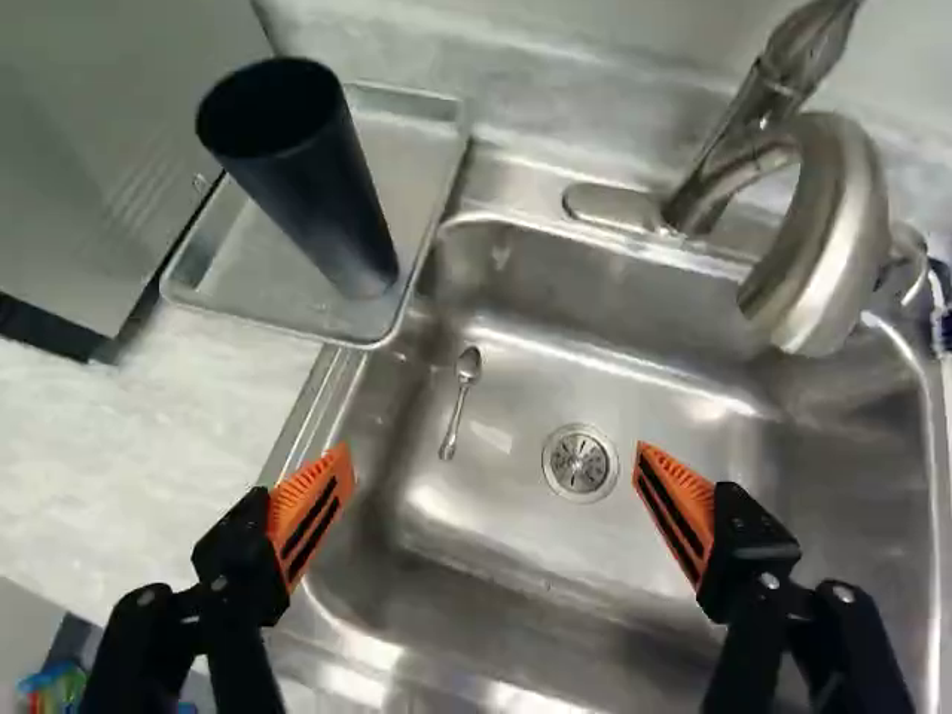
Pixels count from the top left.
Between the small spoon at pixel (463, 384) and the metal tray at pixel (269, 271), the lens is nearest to the metal tray.
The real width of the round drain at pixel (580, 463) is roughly 11.0 cm.
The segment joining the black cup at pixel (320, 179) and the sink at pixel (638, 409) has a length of 49.7 cm.
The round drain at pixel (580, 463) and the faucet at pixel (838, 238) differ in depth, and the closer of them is the faucet.
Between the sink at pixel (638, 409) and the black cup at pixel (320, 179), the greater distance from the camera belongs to the sink.
